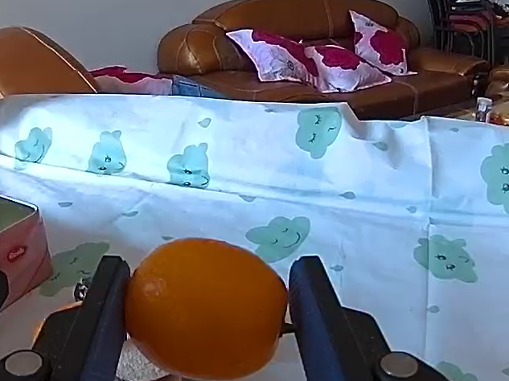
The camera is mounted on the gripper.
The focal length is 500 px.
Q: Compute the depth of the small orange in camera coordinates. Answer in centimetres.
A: 10.3 cm
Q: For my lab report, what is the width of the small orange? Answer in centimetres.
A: 3.6 cm
